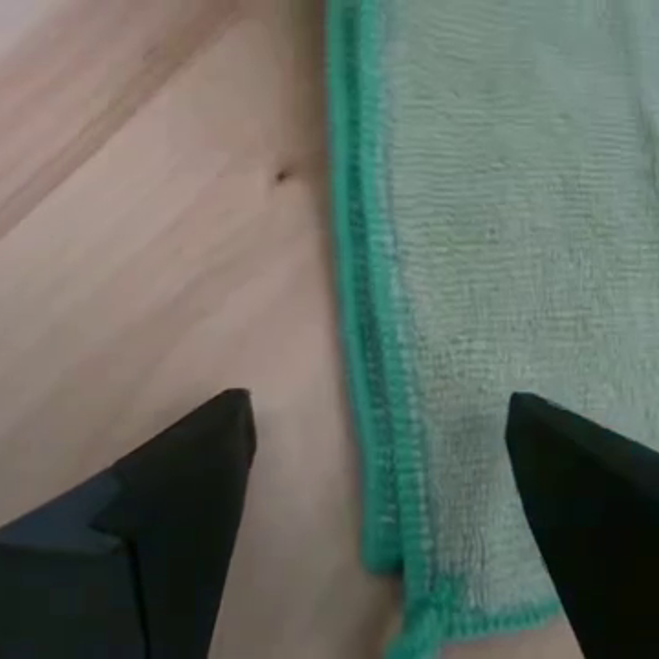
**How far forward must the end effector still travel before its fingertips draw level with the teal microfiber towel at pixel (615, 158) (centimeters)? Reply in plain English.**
The teal microfiber towel is 4.1 centimeters ahead.

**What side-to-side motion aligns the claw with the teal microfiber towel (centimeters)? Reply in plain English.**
5.6 centimeters to the right to line up with the teal microfiber towel.

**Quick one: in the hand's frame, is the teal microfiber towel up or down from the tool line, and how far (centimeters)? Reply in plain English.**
About 4.5 centimeters up.

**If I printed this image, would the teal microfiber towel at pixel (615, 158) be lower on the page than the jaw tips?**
No.

